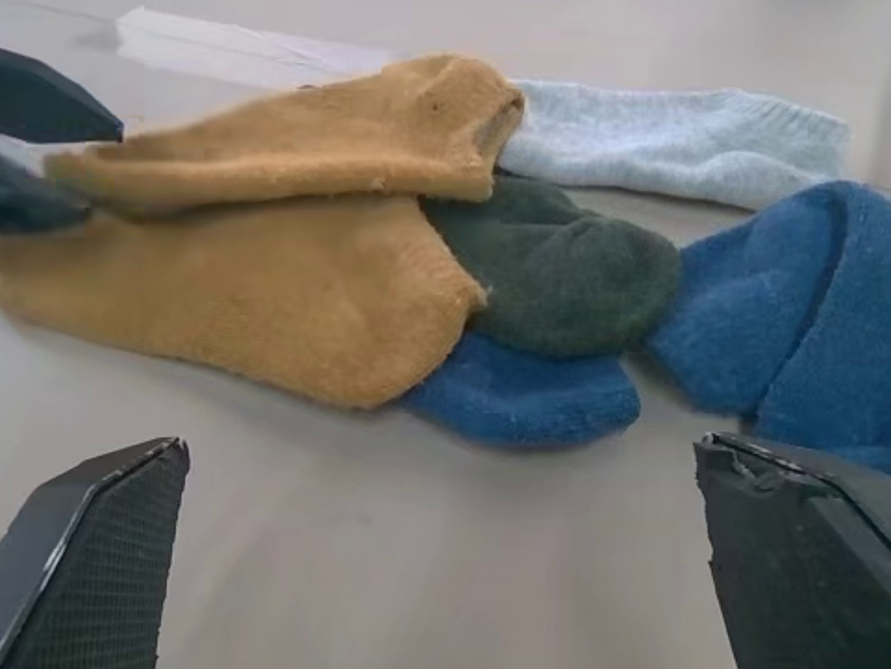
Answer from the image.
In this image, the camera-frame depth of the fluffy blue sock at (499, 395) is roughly 0.20 m.
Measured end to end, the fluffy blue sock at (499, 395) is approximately 0.06 m.
